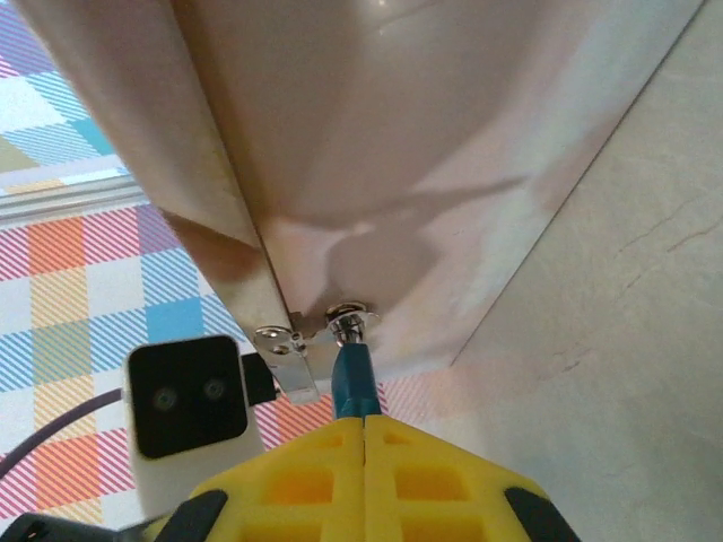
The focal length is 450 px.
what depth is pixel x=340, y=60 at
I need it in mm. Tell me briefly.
Around 61 mm.

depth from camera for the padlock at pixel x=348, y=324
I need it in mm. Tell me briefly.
Somewhere near 134 mm.

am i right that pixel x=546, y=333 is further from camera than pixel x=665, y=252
yes

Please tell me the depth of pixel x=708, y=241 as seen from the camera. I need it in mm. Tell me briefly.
It's 70 mm away.

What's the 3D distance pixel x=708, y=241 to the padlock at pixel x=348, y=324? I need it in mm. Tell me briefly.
approx 89 mm

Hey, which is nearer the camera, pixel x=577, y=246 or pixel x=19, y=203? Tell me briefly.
Pixel x=577, y=246 is closest.

